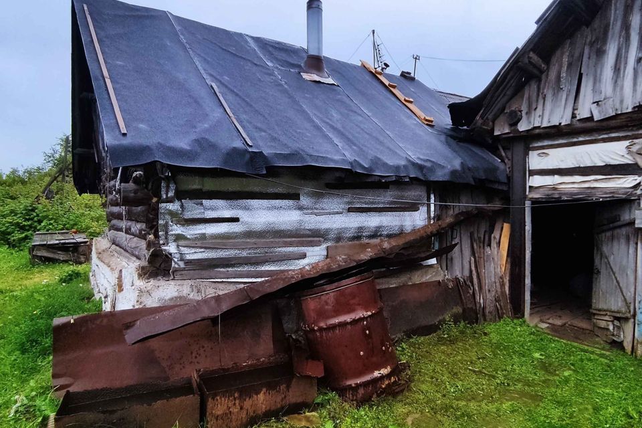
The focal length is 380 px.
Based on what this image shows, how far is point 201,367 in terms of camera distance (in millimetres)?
3994

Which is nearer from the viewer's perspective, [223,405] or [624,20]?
[223,405]

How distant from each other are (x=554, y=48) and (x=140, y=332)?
692 centimetres

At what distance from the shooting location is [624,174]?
209 inches

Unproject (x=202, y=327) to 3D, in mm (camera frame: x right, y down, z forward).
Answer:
(-1260, 1204, 4066)

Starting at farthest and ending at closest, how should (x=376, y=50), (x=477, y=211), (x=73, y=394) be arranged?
(x=376, y=50) → (x=477, y=211) → (x=73, y=394)

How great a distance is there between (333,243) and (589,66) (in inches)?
178

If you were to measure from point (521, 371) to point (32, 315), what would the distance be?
752cm

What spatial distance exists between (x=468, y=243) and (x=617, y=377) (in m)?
2.72

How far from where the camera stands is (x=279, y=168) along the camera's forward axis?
4.87 meters

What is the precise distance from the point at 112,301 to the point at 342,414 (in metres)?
4.02

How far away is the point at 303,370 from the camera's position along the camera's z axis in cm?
392

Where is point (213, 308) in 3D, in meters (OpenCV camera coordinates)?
(-1.08, 0.95, 3.84)

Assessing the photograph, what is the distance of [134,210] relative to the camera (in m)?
5.30

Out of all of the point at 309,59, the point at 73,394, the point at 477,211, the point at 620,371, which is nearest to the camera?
the point at 73,394

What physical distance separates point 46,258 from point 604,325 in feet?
47.9

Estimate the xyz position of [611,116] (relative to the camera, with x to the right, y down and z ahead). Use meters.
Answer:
(3.99, -1.34, 5.26)

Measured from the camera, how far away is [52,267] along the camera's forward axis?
1174 cm

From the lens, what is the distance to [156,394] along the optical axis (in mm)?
3721

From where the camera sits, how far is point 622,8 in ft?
17.2

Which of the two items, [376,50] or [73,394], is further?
[376,50]

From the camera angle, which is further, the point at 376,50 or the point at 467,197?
the point at 376,50

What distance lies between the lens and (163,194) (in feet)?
14.2
